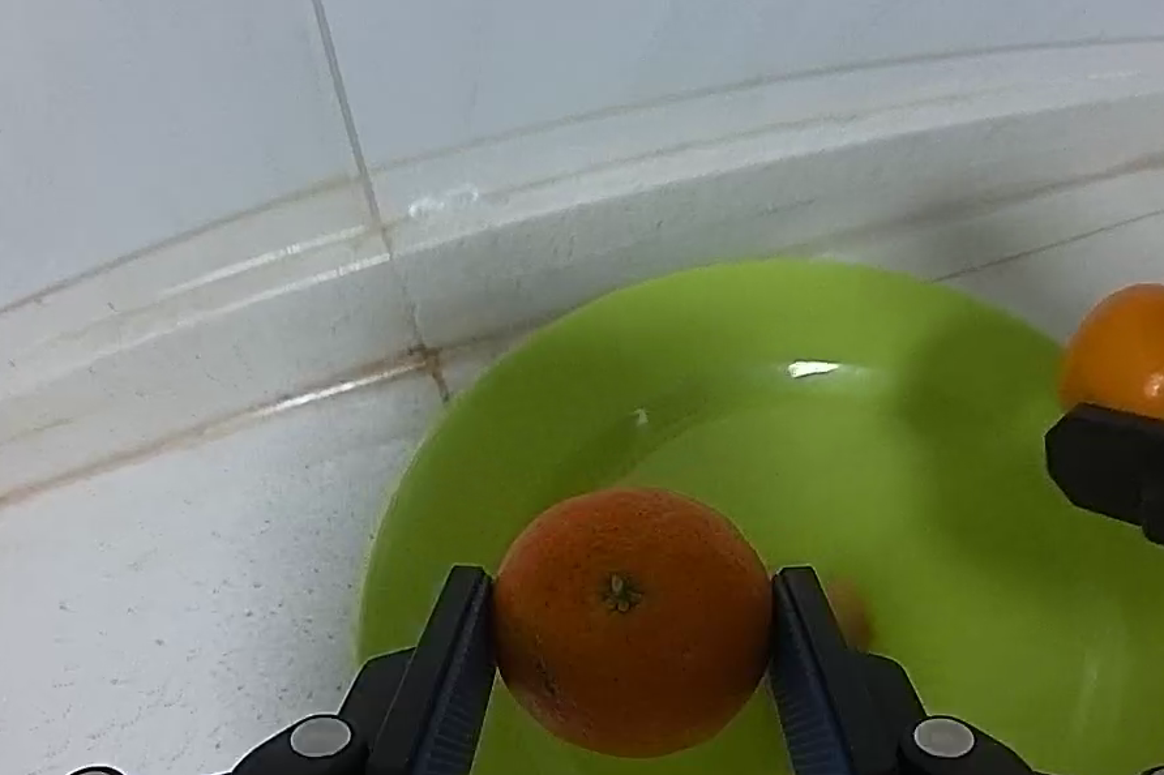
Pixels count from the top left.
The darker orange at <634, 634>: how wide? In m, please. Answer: 0.038
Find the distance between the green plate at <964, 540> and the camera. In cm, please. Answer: 19.7
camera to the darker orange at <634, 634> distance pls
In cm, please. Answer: 9.7
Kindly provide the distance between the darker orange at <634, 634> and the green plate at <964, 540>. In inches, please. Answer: 5.2
